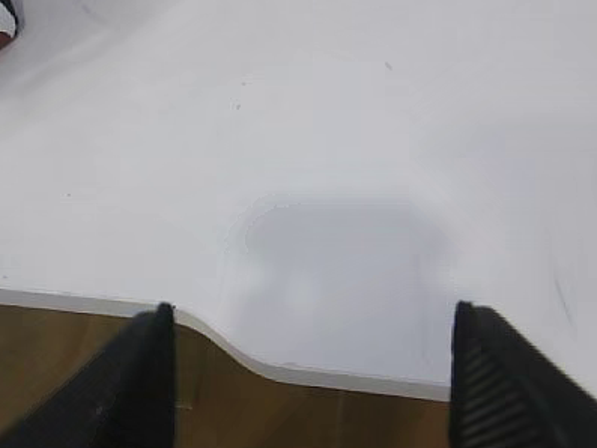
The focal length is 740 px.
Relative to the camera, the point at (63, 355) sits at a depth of 127 cm.
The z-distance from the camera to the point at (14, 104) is 42 cm.
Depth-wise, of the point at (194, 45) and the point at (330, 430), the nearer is the point at (194, 45).
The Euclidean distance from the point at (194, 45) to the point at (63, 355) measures 95 cm.
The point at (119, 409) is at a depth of 9 cm.
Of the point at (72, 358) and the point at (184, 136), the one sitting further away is the point at (72, 358).
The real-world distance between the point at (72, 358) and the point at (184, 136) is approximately 96 cm.
